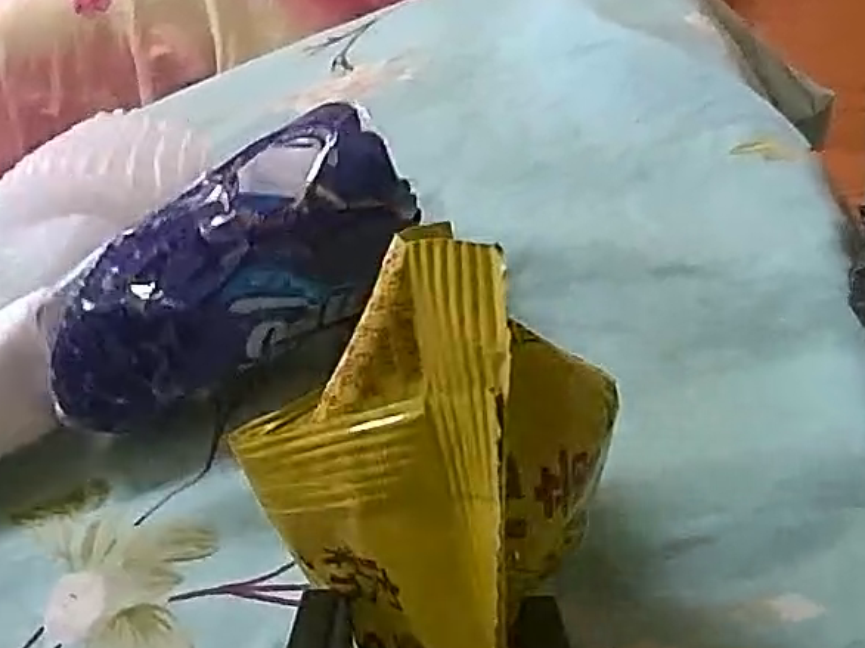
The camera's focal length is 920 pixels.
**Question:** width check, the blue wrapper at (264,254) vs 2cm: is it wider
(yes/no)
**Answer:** yes

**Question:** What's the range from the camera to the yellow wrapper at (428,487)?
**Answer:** roughly 10.1cm

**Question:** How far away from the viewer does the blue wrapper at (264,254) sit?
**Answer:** roughly 16.9cm

